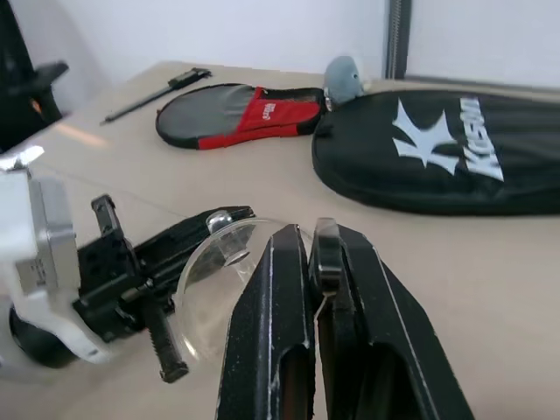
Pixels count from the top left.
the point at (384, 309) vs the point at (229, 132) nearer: point at (384, 309)
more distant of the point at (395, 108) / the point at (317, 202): point at (395, 108)
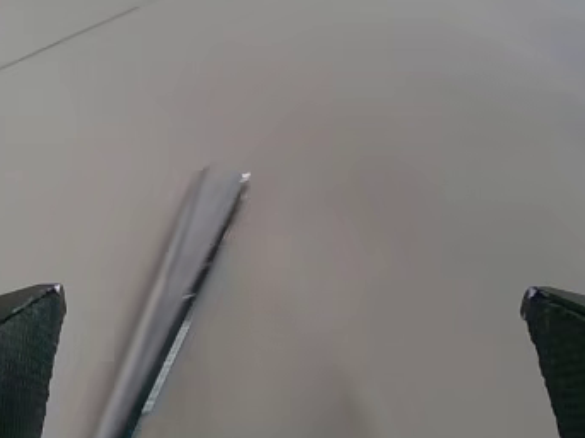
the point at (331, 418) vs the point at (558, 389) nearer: point at (558, 389)
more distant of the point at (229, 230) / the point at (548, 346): point at (229, 230)
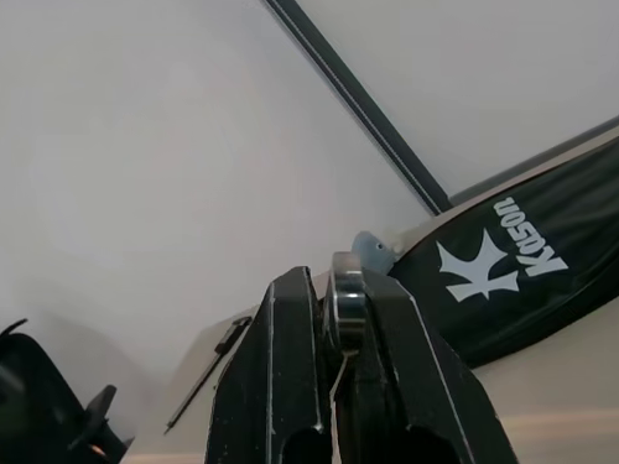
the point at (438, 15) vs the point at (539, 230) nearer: point at (539, 230)
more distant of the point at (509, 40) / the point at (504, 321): point at (509, 40)
